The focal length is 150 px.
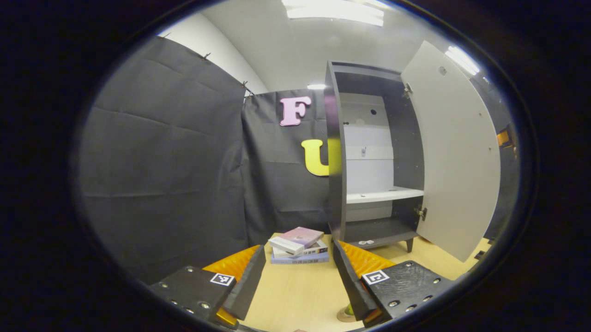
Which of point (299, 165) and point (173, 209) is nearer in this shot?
point (173, 209)

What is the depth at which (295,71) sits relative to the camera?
2289mm

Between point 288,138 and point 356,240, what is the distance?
0.950 meters

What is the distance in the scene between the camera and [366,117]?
0.720 m

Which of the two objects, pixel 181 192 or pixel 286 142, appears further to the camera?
pixel 286 142

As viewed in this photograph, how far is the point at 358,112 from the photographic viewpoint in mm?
727

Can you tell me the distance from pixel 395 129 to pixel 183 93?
1.222 meters

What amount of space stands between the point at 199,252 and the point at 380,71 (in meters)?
1.448

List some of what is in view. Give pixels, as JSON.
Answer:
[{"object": "wooden table", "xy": [295, 295]}, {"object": "round cork coaster", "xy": [344, 317]}, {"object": "dark grey cabinet", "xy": [336, 152]}]

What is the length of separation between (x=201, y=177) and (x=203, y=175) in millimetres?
19

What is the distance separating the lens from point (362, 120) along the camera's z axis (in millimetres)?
722

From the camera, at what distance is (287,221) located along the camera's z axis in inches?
40.03

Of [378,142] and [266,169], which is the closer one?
[378,142]

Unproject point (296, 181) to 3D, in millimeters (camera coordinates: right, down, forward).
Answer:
(7, 123, 1071)

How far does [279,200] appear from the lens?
1.054m

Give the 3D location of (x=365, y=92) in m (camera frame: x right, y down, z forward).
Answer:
(0.409, -0.491, 0.685)

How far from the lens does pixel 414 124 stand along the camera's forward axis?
17.89 inches

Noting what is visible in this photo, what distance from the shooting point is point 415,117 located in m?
0.433
